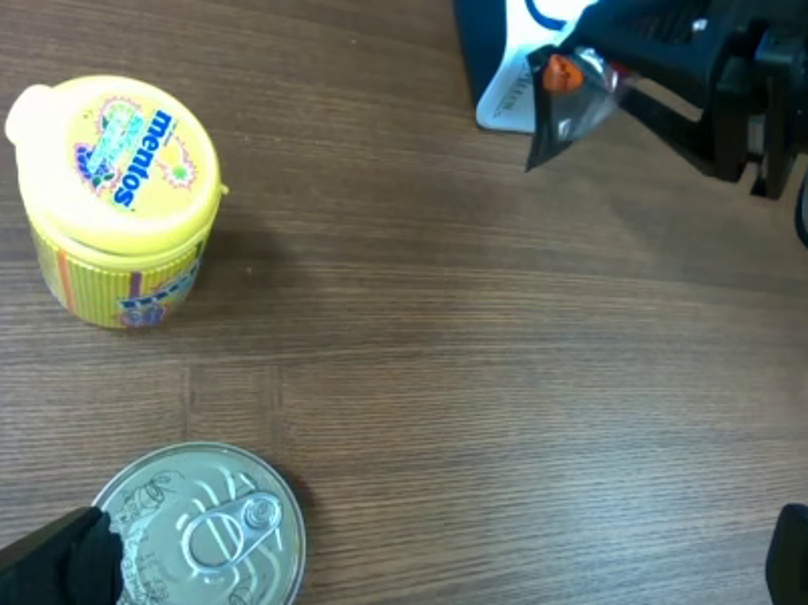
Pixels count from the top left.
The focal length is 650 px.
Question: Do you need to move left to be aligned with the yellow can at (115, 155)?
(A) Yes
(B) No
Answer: (A) Yes

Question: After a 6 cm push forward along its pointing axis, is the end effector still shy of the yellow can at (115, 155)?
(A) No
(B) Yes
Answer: (B) Yes

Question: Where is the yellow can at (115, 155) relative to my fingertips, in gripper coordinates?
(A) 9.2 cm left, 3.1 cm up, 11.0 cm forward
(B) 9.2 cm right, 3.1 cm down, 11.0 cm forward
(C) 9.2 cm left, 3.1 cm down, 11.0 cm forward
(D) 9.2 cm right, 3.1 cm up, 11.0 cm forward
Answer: (A) 9.2 cm left, 3.1 cm up, 11.0 cm forward

